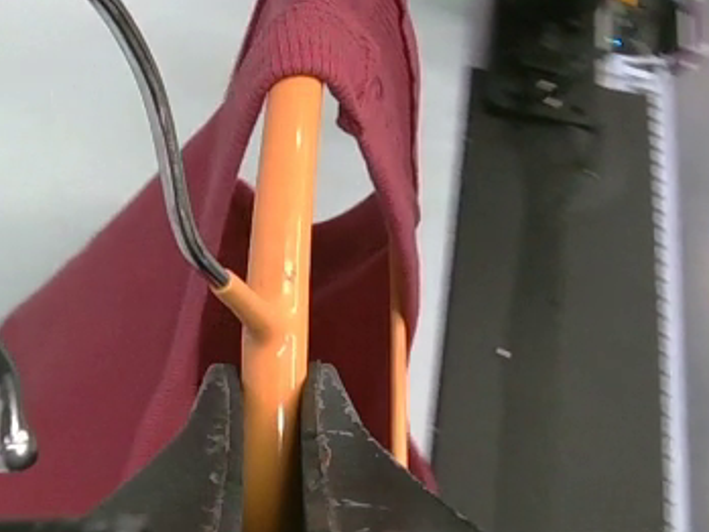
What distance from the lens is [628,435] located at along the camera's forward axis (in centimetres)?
40.8

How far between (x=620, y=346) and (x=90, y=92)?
325mm

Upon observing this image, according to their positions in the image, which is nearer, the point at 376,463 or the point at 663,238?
the point at 376,463

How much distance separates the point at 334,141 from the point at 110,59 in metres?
0.140

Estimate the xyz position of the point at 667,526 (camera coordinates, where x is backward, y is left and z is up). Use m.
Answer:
(-0.390, -0.150, -0.126)

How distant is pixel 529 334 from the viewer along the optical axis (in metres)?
0.426

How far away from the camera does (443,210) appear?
0.456 metres

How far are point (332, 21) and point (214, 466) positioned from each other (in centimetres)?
11.2

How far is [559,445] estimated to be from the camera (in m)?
0.399

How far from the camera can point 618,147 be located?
19.45 inches

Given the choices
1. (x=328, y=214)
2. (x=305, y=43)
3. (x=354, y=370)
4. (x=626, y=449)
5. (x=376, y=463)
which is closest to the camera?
(x=376, y=463)

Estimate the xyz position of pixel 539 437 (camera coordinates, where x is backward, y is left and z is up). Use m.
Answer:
(-0.399, -0.091, -0.085)

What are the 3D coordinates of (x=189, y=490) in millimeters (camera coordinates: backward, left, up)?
(-86, 18, -25)

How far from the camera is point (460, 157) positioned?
47.5 centimetres

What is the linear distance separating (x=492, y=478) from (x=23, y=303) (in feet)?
0.798

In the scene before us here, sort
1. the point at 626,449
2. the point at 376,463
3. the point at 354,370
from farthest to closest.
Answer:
1. the point at 626,449
2. the point at 354,370
3. the point at 376,463

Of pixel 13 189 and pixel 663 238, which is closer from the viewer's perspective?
pixel 13 189

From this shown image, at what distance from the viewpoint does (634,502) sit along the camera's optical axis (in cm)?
39.2

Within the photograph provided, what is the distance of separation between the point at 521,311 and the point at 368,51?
0.273m

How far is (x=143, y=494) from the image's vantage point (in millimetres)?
84

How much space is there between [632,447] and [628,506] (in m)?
0.030

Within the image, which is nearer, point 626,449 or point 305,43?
point 305,43

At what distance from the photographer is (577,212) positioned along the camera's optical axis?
46.8 cm
